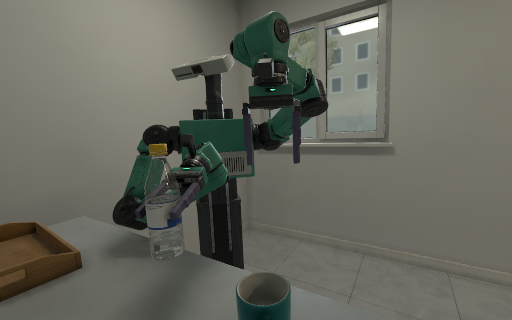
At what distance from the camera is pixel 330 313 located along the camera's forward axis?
0.411 metres

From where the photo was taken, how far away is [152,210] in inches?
16.61

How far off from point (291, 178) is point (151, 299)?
2103 millimetres

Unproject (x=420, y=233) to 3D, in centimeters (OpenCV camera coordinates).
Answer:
(134.8, 60.2, 193.0)

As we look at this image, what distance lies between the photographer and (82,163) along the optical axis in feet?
4.492

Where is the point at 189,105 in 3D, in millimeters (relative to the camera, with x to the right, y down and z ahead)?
(-575, -471, 2035)

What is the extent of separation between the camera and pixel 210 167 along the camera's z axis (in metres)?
0.593

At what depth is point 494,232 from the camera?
5.539 feet

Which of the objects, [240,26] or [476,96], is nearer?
[476,96]

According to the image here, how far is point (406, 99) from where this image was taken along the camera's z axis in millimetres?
1867

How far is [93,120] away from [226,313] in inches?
56.92

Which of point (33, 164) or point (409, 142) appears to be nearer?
point (33, 164)

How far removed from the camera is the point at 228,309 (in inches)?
16.96

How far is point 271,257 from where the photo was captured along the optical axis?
7.199 feet

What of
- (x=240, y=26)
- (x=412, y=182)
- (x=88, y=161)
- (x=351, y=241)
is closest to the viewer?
(x=88, y=161)

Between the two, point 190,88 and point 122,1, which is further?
point 190,88

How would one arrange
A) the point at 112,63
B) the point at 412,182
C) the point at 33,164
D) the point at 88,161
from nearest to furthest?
1. the point at 33,164
2. the point at 88,161
3. the point at 112,63
4. the point at 412,182

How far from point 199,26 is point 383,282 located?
259.9 centimetres

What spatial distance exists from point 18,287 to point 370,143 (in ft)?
7.008

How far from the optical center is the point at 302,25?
231.1cm

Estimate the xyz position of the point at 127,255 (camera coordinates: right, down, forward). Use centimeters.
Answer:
(-35.1, 26.1, 64.3)

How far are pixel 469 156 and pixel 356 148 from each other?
767mm

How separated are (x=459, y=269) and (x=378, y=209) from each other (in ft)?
2.250
